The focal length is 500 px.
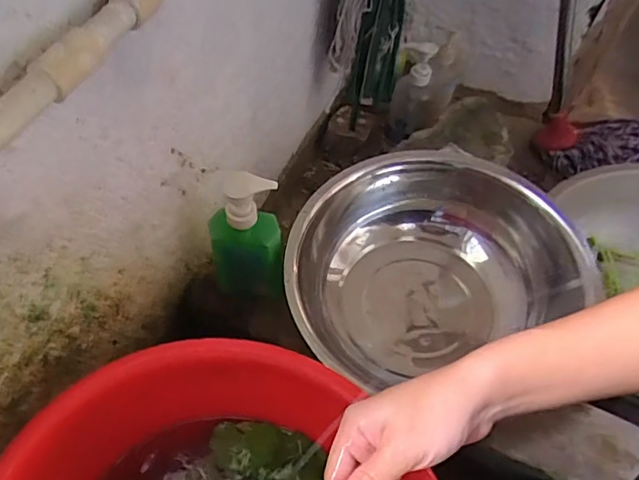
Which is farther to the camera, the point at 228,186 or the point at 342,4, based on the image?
the point at 342,4

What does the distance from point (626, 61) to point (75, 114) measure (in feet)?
4.377

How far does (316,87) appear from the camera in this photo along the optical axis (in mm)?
895

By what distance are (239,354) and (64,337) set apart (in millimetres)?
183

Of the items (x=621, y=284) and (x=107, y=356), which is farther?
(x=621, y=284)

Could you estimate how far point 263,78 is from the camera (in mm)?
690

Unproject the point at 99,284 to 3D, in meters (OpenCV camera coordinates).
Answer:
(-0.224, 0.045, 0.480)

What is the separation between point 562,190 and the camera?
0.828 m

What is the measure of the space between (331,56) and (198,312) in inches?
17.41

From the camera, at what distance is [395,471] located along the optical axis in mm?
285

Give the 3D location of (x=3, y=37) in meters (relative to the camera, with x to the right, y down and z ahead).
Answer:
(-0.192, -0.123, 0.289)

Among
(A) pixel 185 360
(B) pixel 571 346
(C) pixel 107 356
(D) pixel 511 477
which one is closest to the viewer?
(B) pixel 571 346

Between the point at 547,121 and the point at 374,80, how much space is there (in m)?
0.364

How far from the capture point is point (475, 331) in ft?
2.225

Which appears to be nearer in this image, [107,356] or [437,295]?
[107,356]

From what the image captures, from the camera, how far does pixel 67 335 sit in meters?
0.456

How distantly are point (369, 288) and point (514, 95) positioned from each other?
25.33 inches

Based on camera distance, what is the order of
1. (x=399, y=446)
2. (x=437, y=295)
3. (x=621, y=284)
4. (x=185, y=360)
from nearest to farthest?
(x=399, y=446) < (x=185, y=360) < (x=437, y=295) < (x=621, y=284)

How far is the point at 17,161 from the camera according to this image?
329 millimetres

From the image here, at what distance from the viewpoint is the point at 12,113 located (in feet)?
0.895

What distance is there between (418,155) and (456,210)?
0.088 meters

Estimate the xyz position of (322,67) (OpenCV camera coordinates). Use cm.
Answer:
(-0.3, -28.5, 88.0)

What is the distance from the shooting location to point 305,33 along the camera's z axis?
31.23 inches
